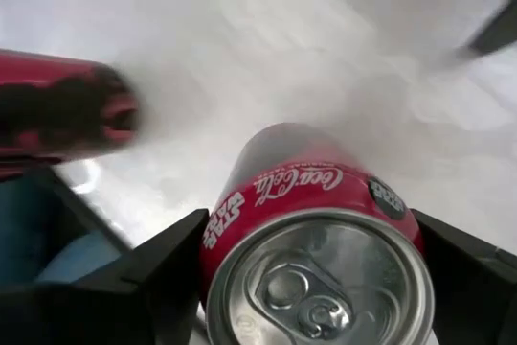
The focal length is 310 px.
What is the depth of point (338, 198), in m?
0.07
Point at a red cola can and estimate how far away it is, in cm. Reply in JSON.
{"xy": [316, 278], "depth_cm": 7.3}
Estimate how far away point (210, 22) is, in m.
0.20
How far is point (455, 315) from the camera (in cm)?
7.8
